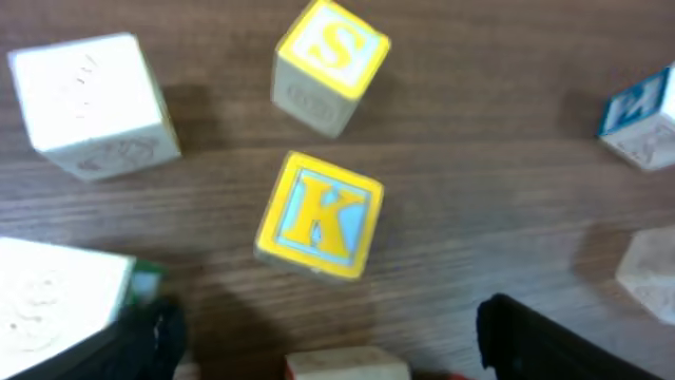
- The pale block at pixel (97, 120) doesn't move. Which direction in the frame, up or down, does the wooden cube at pixel (331, 49) have to travel to reach it?
Options: up | down
- down
- Determine whether the gripper fingers lie to the left or right of the pale block at pixel (97, 120) in image coordinates.
Options: left | right
- right
- From the camera's view, does the pale block at pixel (97, 120) sit to the right or to the left of the wooden cube at pixel (331, 49)?
Options: left | right
- left
